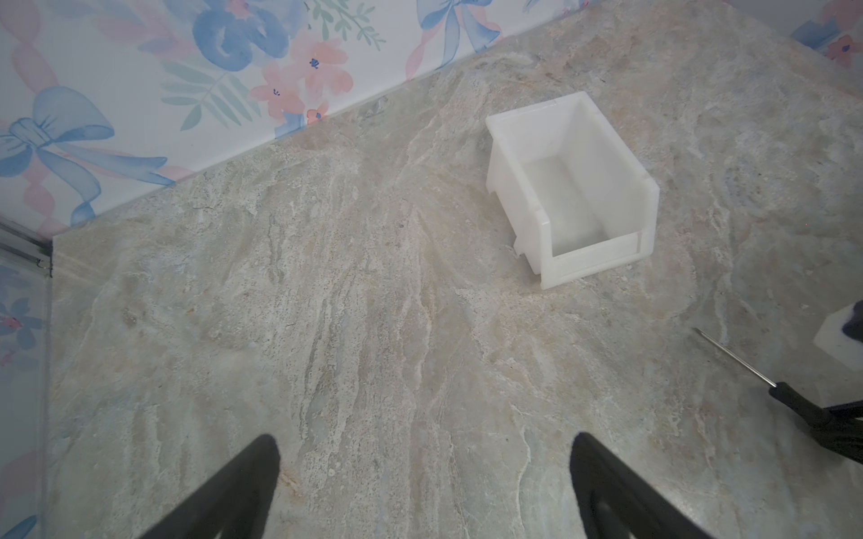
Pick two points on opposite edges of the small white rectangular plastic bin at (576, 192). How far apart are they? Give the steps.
True size ≈ 18.4 cm
Opposite edges: (545, 102), (599, 271)
Apparent size = sqrt((599 - 545)^2 + (271 - 102)^2) = 177 px
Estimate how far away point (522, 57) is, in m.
0.503
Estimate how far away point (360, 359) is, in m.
0.302
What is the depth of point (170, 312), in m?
0.335
